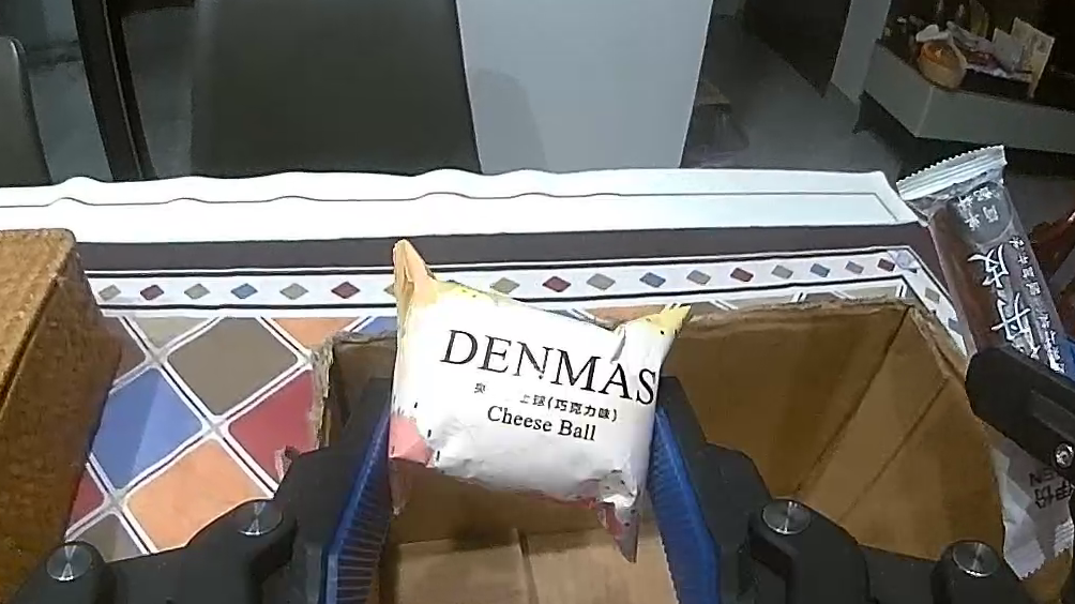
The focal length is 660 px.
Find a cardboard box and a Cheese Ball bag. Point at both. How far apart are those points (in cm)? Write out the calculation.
Cardboard box: pixel (846, 399), depth ≈ 26.6 cm
Cheese Ball bag: pixel (506, 395), depth ≈ 10.0 cm
Offset across the image ≈ 15.9 cm
Depth offset = 26.6 − 10.0 = 16.6 cm
Distance = √(offset across the image² + depth offset²) = √(15.9² + 16.6²) = 23.0 cm
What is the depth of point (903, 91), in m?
2.021
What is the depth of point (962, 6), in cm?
204.5
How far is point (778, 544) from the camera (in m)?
0.071
